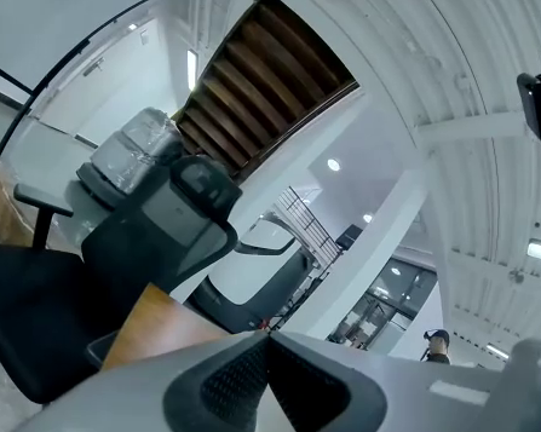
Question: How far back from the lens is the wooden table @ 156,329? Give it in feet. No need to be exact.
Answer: approximately 1 ft

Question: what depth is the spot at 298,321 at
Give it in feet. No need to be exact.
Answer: approximately 4 ft

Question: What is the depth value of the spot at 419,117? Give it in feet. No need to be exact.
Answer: approximately 5 ft

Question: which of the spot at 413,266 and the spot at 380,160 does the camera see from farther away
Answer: the spot at 413,266

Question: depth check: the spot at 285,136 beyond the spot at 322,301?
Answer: yes

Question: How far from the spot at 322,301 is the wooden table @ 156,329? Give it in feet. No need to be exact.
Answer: approximately 4 ft

